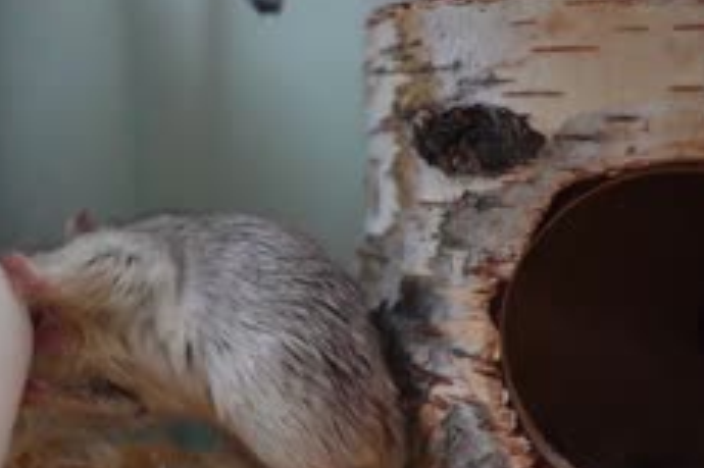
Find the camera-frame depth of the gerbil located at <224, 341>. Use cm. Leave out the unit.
34.7

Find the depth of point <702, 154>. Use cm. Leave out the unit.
32.7

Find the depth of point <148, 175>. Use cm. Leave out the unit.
46.9

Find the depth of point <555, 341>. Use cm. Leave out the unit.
43.5

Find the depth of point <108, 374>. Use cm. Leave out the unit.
37.0

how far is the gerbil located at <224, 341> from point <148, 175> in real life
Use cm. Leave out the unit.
13.0

